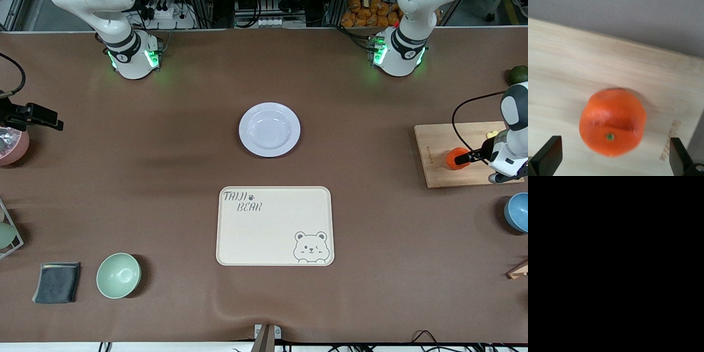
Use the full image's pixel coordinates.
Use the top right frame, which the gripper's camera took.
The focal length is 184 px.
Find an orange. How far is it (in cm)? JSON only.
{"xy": [612, 121], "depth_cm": 18.2}
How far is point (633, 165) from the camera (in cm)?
26.9
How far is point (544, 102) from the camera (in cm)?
23.8
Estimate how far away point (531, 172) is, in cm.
10.2
